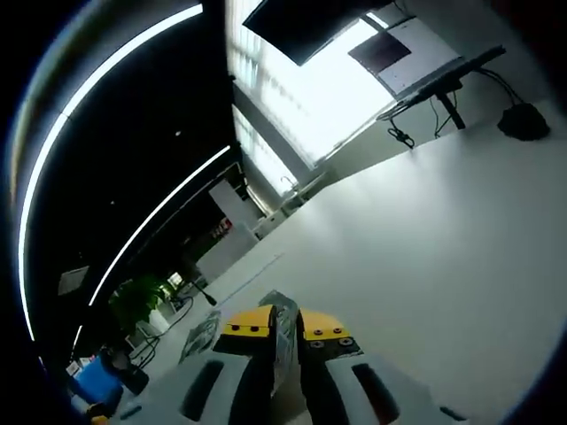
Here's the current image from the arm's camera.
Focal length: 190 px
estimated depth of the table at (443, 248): 0.119 m
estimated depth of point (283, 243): 0.563 m
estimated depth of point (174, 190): 3.391 m
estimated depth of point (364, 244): 0.228 m
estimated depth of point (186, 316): 0.589 m
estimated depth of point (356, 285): 0.170 m
